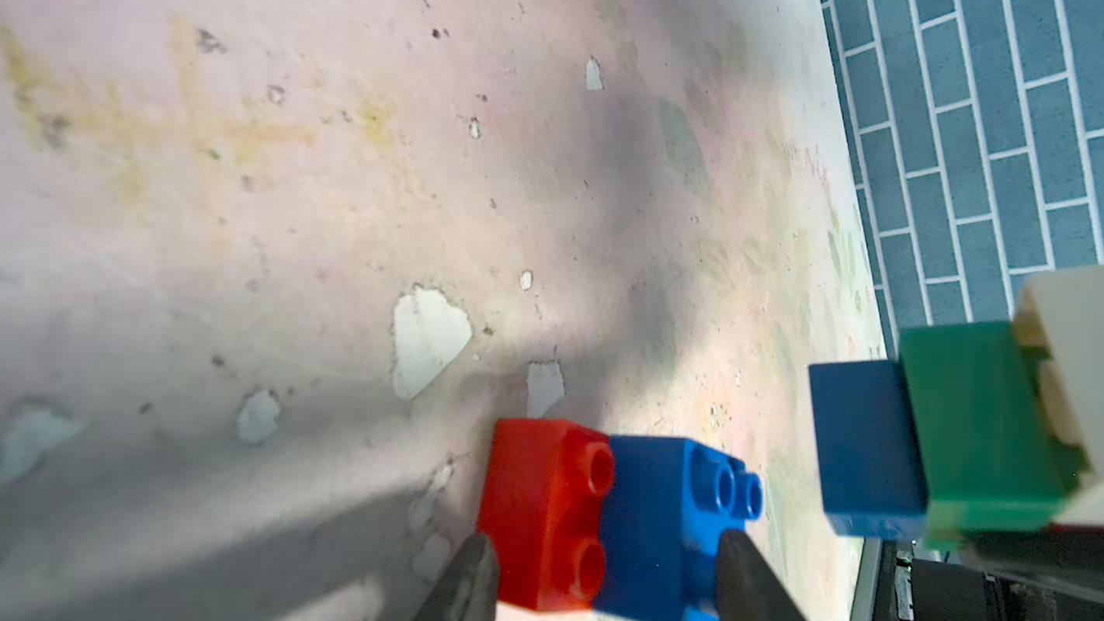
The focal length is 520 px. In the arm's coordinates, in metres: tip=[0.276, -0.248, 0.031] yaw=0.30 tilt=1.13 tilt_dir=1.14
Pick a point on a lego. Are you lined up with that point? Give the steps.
Lego: at (685, 492)
Going straight down, the gripper lands at: (605, 538)
Offset right in the picture ≈ 0.005 m
Offset up in the picture ≈ 0.008 m
Picture right, in the arm's axes = (cos(yaw), sin(yaw)) = (cos(0.30), sin(0.30)) = (0.955, 0.296)
Picture up, in the arm's axes = (-sin(yaw), cos(yaw)) = (-0.296, 0.955)
Move = offset right × picture right + offset up × picture up = 0.005 × (0.955, 0.296) + 0.008 × (-0.296, 0.955) = (0.002, 0.009) m
New position = tip + move = (0.276, -0.248) + (0.002, 0.009) = (0.278, -0.239) m
Length of the move = √(0.002² + 0.009²) = 0.009 m
Lined up (within 0.02 m)? 0.009 < 0.02, so yes
